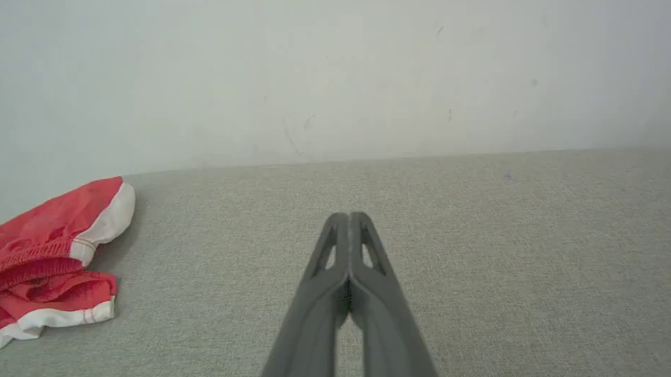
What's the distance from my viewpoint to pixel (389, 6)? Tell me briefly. The depth is 47.4 cm.
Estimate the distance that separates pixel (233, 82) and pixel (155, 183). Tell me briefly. Roughly 19.8 cm.
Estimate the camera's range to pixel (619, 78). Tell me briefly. About 50.5 cm.
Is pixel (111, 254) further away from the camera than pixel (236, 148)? No
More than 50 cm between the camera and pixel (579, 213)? No
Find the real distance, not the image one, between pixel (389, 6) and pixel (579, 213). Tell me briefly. I get 35.6 cm.
